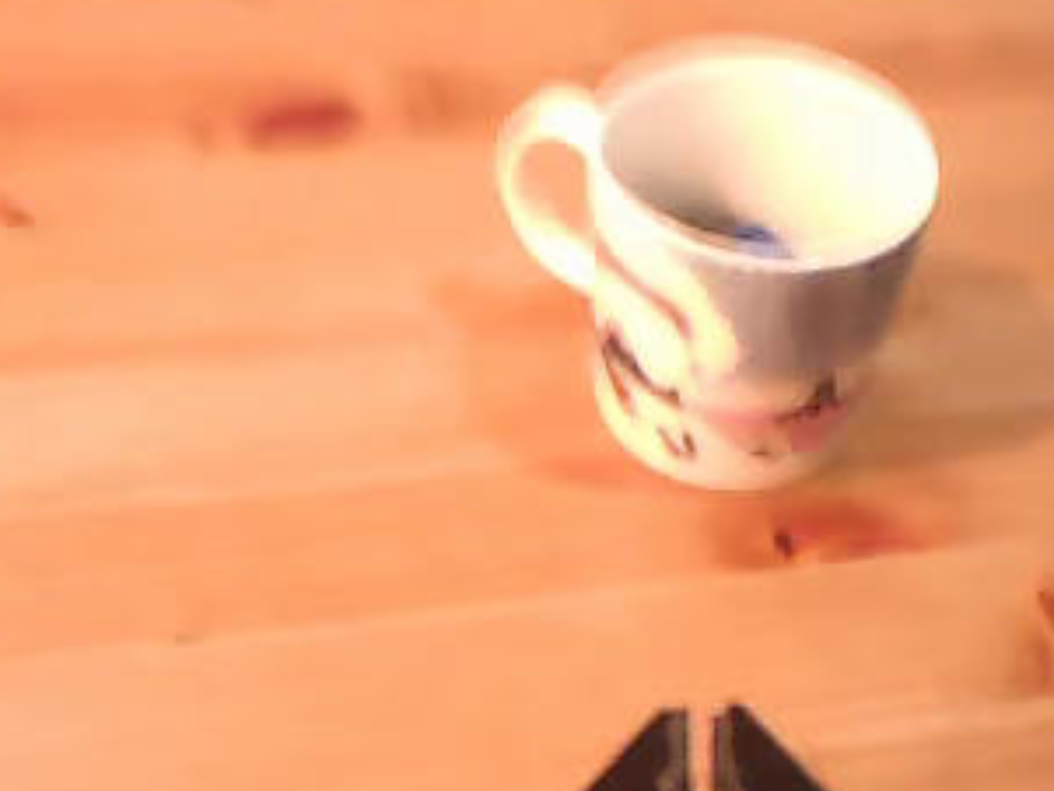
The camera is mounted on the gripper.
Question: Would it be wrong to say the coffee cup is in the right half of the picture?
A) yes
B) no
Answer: B

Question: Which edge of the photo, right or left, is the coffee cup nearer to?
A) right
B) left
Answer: A

